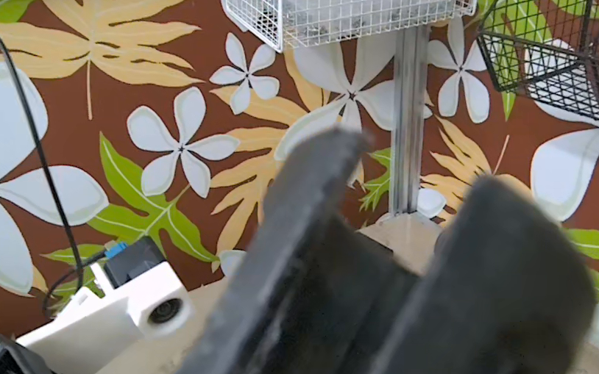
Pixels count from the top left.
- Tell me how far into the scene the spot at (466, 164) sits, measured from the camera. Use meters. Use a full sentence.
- Looking through the camera, the spot at (466, 164) is about 0.752 m away.
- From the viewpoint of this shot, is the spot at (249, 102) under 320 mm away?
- no
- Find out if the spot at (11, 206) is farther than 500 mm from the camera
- yes
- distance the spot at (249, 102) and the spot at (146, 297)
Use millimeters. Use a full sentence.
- Measured point to point, the spot at (249, 102) and the spot at (146, 297) are 468 mm apart.
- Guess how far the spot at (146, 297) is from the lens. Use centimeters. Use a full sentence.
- The range from the camera to the spot at (146, 297) is 26.0 cm.
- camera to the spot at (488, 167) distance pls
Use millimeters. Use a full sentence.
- The spot at (488, 167) lies at roughly 714 mm from the camera.
